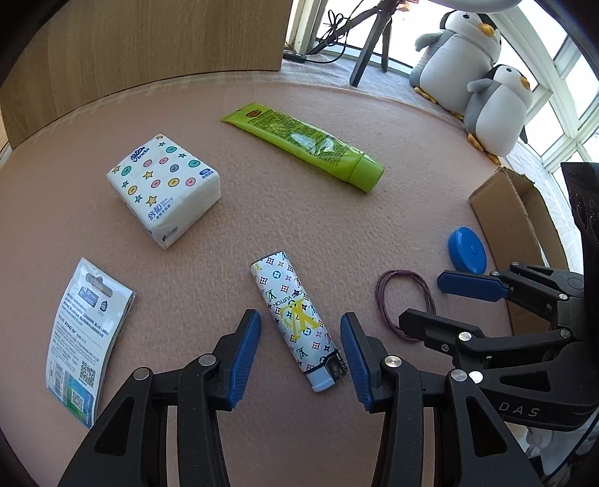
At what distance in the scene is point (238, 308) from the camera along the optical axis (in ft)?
0.409

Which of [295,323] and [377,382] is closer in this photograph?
[377,382]

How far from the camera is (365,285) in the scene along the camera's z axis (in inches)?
5.76

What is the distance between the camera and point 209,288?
125mm

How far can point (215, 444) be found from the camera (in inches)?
1.74

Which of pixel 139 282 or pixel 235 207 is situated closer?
pixel 139 282

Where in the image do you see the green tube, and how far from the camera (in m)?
(303, 144), 0.171 m

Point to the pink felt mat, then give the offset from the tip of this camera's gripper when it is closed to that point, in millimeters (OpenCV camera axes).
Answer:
(299, 224), offset (0, -55, 23)

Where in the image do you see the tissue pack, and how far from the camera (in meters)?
(164, 187), 0.113 meters

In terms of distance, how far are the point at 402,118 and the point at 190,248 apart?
0.307 metres

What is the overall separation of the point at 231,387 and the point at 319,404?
0.068m

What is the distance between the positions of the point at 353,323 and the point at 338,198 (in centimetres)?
10.1

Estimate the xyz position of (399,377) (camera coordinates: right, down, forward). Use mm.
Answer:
(33, 41, 65)

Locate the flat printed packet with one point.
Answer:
(88, 341)

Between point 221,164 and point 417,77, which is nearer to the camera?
point 221,164

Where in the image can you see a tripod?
[374,37]

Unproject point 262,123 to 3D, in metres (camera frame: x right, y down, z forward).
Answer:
(-0.034, -0.117, 0.178)

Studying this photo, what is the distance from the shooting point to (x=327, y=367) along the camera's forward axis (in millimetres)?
112

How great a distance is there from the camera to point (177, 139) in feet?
0.543

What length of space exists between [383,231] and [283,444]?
16.0 centimetres

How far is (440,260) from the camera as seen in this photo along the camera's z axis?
17.0 cm

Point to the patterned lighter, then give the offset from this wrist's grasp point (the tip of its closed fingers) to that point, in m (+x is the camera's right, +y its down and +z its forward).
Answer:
[295, 322], offset (-0.002, 0.000, -0.013)

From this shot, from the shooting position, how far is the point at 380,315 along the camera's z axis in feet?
0.459
